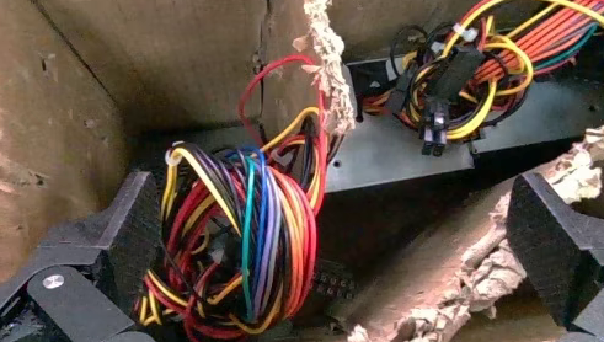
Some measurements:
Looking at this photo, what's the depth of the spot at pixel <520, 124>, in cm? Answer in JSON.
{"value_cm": 26.3}

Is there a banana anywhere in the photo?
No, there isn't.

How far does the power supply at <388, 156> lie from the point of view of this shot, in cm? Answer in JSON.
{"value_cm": 26.2}

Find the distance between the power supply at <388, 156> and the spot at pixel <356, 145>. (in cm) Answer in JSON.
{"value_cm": 1.6}

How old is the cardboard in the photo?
The photo can't show how old the cardboard is.

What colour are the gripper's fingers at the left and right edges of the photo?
The gripper's fingers are black.

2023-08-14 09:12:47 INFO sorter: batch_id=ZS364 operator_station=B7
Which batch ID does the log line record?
The log line records batch ID ZS364.

